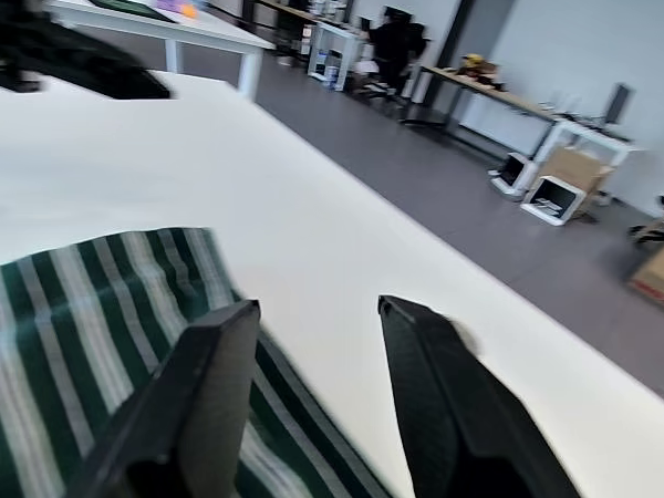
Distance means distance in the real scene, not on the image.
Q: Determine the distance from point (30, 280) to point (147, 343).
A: Approximately 0.089 m.
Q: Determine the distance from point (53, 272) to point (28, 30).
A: Approximately 0.160 m.
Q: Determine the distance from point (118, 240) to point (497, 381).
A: Approximately 0.277 m.
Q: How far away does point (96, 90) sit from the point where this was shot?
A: Approximately 0.244 m.
